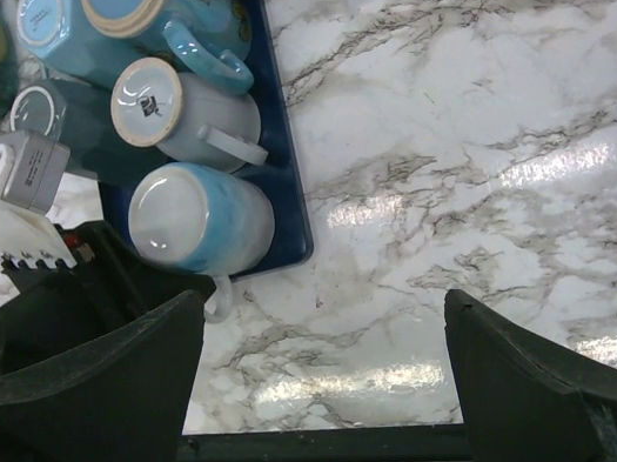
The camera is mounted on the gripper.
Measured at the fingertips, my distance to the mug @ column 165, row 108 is 10.3 inches.
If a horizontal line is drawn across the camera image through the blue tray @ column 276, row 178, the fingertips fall below it.
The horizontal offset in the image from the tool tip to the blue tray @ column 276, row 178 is 1.9 inches left.
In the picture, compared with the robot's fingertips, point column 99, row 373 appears lower.
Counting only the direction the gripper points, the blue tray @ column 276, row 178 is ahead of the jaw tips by 8.8 inches.
